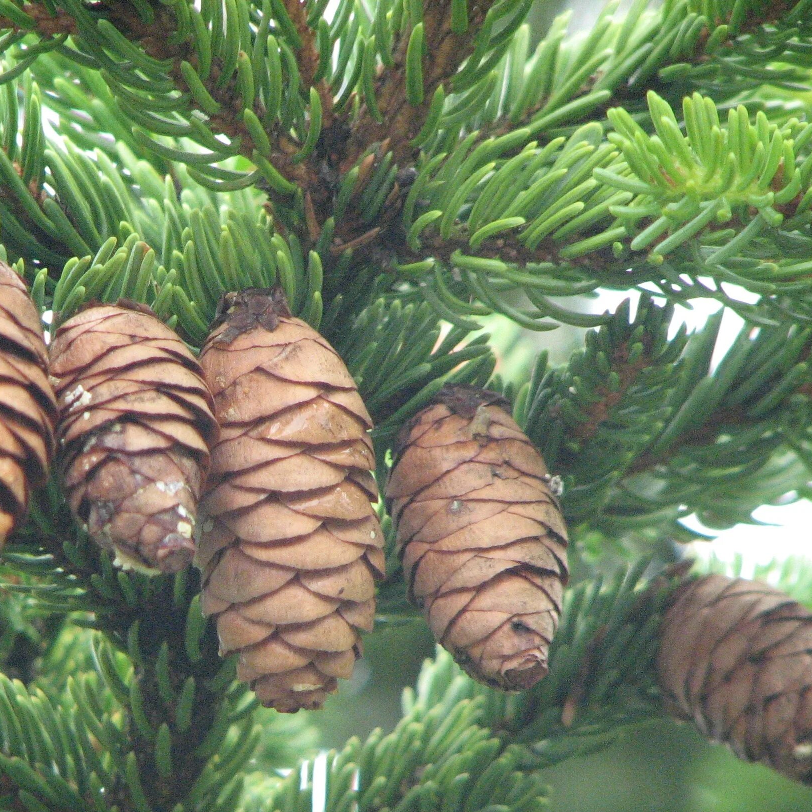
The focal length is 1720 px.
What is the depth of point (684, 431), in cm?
25.6
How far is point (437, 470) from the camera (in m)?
0.221
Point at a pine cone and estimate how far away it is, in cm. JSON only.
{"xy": [287, 505], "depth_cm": 20.5}
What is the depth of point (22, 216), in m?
0.227
